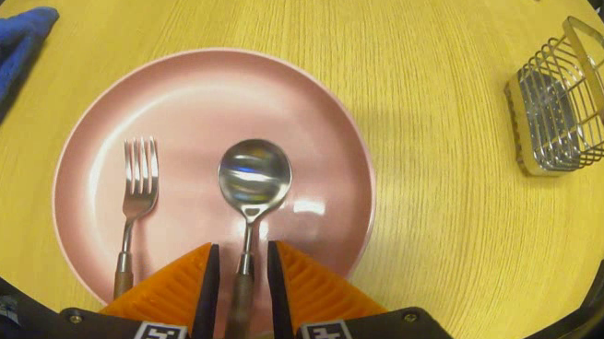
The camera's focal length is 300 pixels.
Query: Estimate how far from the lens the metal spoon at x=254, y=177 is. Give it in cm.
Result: 17.0
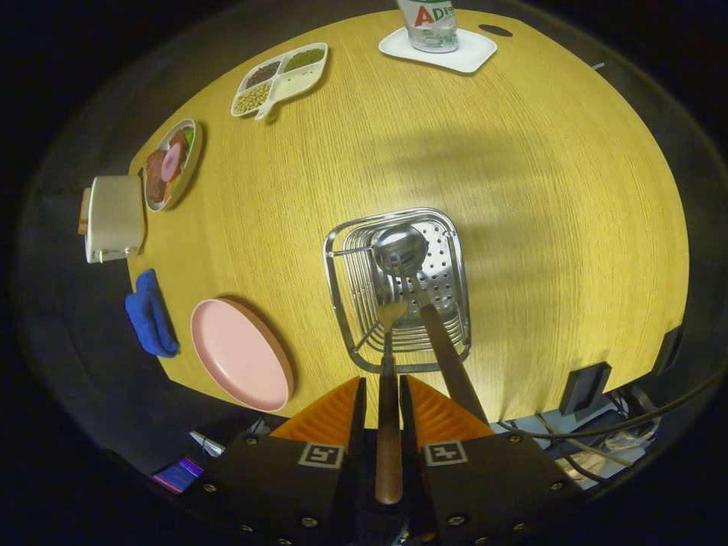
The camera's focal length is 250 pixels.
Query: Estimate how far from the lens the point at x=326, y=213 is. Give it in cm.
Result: 25.0
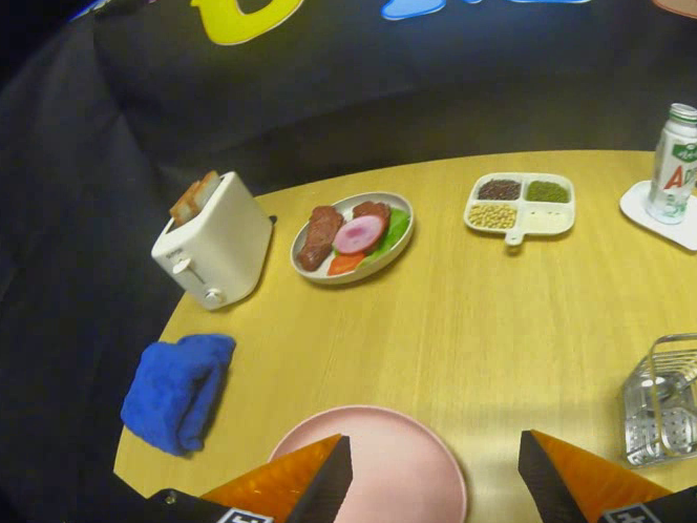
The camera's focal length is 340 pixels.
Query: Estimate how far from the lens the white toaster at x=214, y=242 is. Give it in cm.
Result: 48.2
